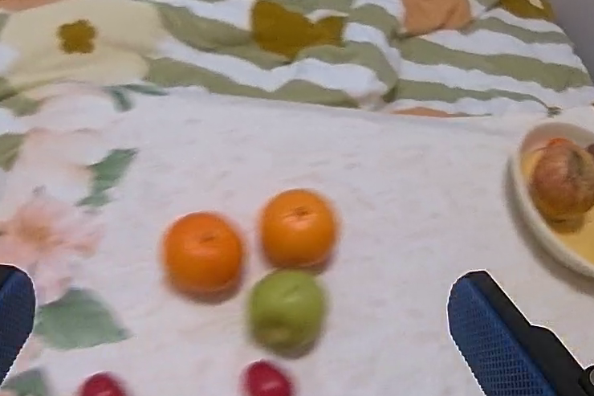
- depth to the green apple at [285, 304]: 29.2 cm
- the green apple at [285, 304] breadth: 4.9 cm
